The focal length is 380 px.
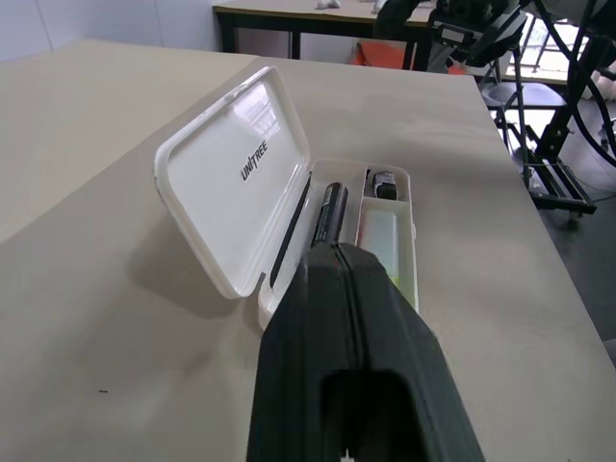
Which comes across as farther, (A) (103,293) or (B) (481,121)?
(B) (481,121)

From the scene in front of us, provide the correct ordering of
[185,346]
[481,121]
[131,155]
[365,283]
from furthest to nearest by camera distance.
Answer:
1. [481,121]
2. [131,155]
3. [185,346]
4. [365,283]

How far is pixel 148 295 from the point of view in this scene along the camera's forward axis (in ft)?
0.713

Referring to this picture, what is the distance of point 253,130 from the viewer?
0.796 feet

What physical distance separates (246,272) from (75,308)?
0.320ft

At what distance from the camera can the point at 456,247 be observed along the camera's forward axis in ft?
0.847

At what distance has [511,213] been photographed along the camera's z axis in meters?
0.299

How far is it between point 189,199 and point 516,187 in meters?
0.290

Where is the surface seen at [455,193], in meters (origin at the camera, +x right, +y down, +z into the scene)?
(0.124, -0.033, 0.318)

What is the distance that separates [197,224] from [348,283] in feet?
0.377

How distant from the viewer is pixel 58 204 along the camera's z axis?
29.2cm

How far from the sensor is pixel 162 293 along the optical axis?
0.717 feet

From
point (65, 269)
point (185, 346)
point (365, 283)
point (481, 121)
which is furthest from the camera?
point (481, 121)

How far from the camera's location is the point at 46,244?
250 mm

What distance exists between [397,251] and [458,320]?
0.054 meters

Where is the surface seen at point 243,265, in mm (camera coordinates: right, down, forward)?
(-35, 17, 201)

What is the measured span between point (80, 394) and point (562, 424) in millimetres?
206

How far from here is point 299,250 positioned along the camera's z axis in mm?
241

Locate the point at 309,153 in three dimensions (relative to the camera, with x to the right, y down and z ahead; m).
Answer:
(0.001, -0.067, 0.321)

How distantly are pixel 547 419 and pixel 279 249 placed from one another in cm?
15.4

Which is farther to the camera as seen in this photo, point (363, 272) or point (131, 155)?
point (131, 155)

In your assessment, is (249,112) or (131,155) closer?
(249,112)

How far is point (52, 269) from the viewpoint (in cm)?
23.0
